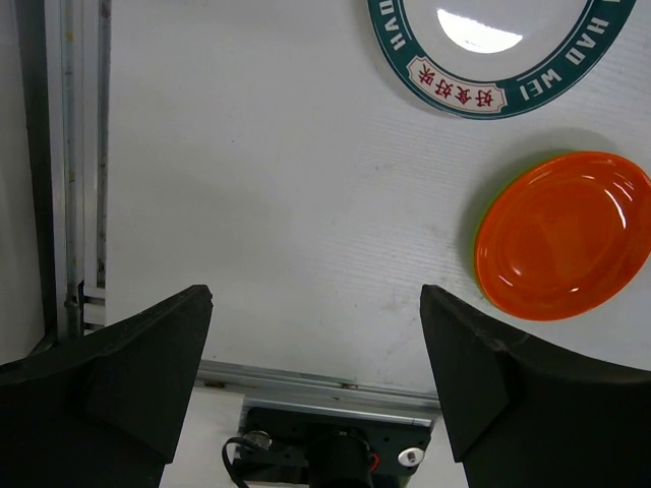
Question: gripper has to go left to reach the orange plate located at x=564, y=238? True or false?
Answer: False.

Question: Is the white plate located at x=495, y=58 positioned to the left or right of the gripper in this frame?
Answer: right

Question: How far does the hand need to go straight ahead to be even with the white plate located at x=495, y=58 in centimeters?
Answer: 19.6

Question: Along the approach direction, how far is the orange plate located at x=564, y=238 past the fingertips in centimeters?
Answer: 13.8

